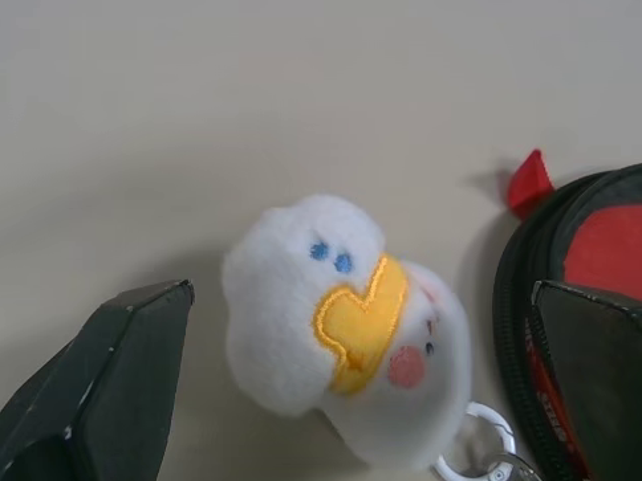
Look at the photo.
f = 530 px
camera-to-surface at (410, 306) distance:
12.7 centimeters
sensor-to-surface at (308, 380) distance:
11.5 centimeters
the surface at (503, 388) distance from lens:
15.8 centimeters
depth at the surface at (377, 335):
11.9 centimeters
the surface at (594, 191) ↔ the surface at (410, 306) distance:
10.8 centimeters
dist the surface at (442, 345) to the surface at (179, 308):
6.5 centimeters
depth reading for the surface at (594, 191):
19.1 centimeters
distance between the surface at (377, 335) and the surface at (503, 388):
6.3 centimeters
